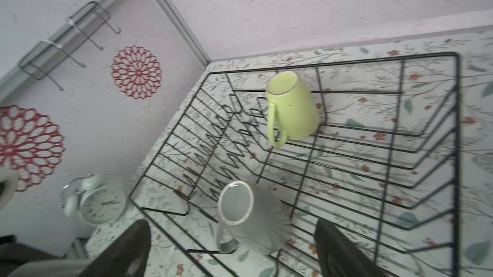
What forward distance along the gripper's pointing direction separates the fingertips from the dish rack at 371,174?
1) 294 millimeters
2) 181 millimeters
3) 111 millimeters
2
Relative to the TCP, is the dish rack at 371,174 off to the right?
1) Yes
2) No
1
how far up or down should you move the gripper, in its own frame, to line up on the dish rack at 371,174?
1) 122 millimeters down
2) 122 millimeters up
1
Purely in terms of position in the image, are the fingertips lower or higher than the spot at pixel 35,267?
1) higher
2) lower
1
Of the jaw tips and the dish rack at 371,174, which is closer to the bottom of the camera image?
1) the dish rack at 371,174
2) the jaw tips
2
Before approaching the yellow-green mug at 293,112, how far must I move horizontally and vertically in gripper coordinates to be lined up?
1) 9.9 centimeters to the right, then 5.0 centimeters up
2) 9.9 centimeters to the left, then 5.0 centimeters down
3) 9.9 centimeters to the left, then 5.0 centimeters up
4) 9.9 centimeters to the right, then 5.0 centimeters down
4
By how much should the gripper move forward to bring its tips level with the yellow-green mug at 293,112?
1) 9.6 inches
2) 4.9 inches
1
